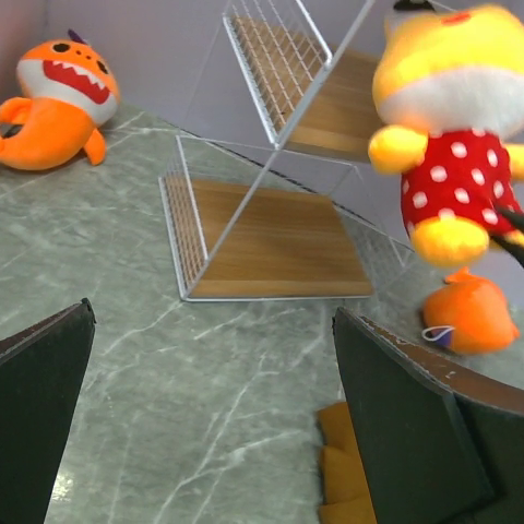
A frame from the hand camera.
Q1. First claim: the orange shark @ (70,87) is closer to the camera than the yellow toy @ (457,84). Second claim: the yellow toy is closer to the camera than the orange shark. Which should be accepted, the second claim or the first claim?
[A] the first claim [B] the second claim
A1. B

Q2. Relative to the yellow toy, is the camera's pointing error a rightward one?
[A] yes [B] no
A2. B

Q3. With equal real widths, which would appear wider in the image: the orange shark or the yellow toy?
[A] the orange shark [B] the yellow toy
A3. B

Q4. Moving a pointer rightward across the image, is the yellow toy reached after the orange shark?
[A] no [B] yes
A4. B

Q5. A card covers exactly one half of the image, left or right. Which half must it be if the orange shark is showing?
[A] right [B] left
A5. A

